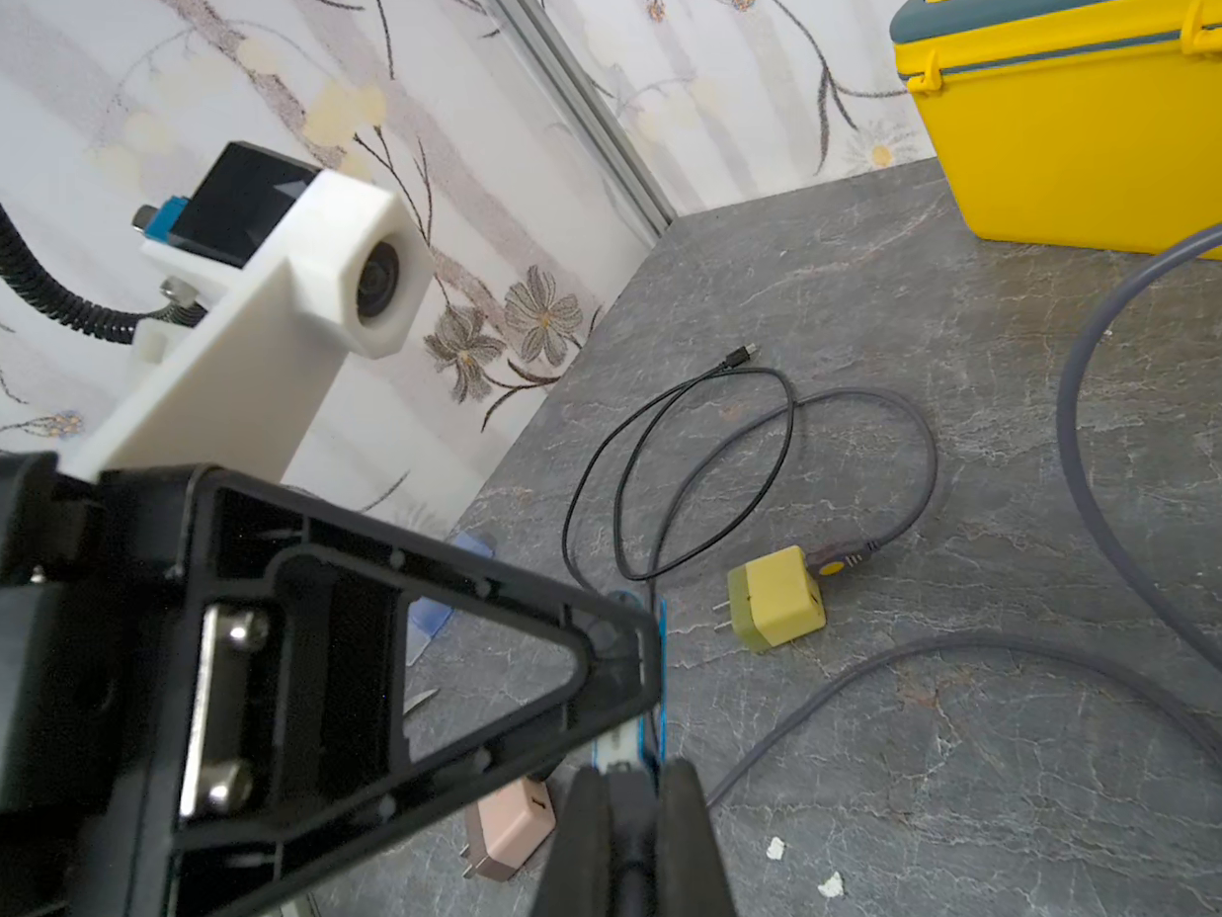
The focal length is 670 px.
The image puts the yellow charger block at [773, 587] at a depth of 35.0 centimeters.
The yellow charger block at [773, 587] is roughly 4.7 centimeters across.
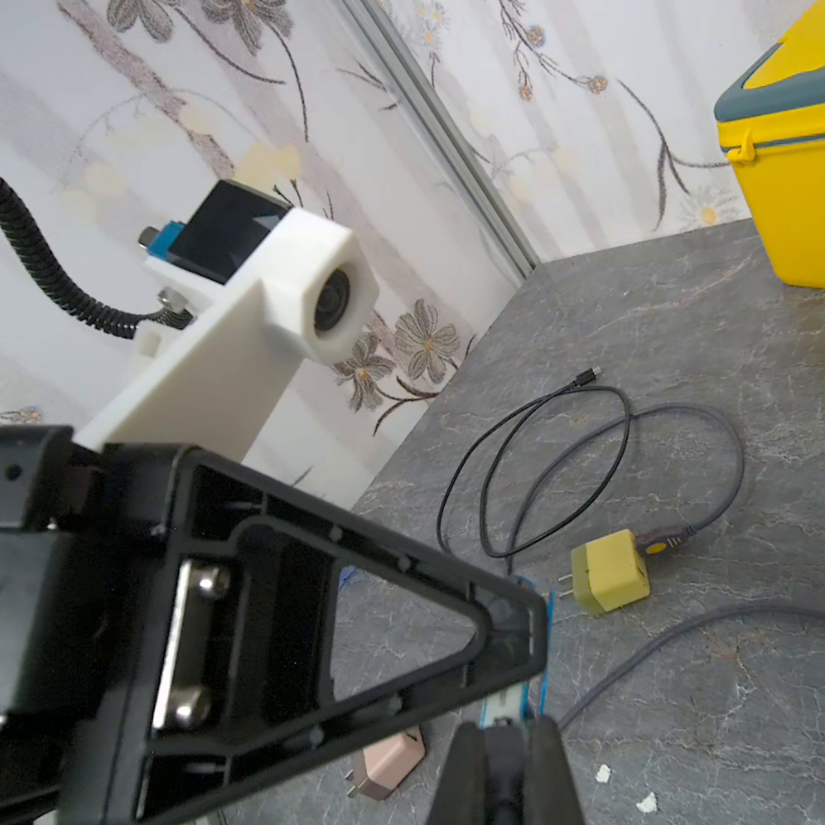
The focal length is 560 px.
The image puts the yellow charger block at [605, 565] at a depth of 37.0 centimeters.
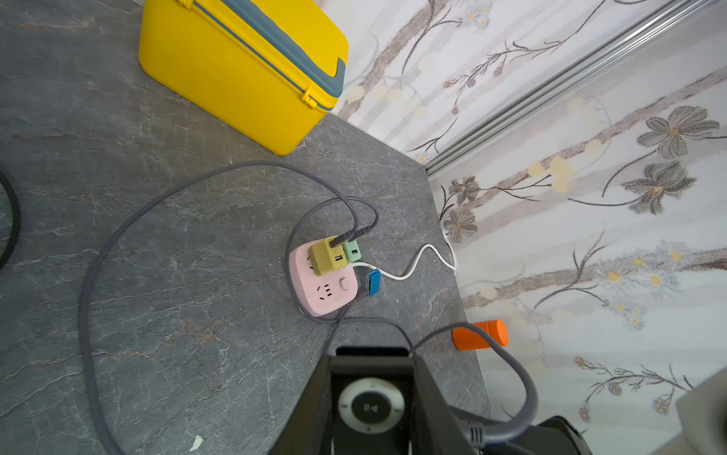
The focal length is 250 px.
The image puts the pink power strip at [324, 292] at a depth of 35.4 centimeters.
